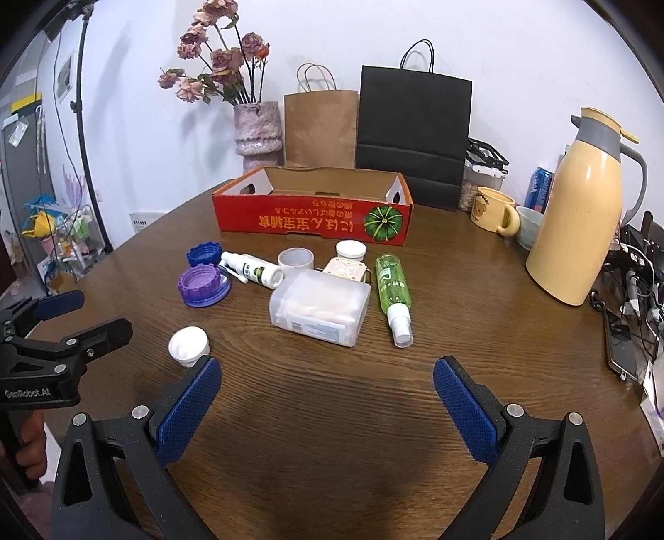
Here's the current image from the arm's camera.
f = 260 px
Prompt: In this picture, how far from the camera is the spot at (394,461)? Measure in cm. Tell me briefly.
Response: Estimated at 14.5 cm.

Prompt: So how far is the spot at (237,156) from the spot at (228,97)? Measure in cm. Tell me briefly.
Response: 23.5 cm

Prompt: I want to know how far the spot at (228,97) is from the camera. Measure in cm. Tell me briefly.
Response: That's 49.9 cm.

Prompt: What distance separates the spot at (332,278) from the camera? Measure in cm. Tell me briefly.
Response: Roughly 24.8 cm.

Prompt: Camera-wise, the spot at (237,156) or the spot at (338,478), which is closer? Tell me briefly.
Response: The spot at (338,478) sits closer.

